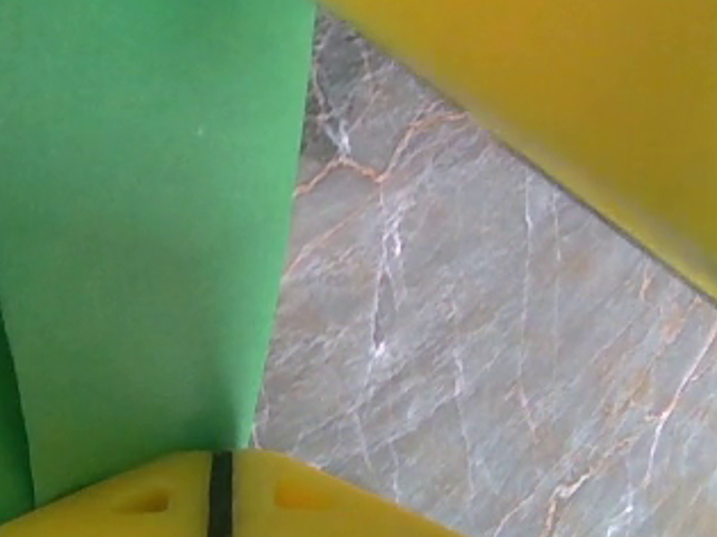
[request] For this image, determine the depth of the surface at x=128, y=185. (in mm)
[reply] The surface at x=128, y=185 lies at roughly 69 mm from the camera.
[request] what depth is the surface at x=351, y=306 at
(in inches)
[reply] Relative to the camera, the surface at x=351, y=306 sits at a depth of 4.2 in.
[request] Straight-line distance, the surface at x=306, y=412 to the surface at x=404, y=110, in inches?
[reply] The surface at x=404, y=110 lies at a distance from the surface at x=306, y=412 of about 1.5 in.
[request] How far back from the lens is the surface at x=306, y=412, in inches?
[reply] Along the camera's viewing axis, the surface at x=306, y=412 is 4.2 in out.
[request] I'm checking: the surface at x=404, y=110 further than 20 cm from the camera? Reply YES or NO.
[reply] NO
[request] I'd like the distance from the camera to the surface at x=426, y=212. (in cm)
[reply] The surface at x=426, y=212 lies at roughly 11.4 cm from the camera.
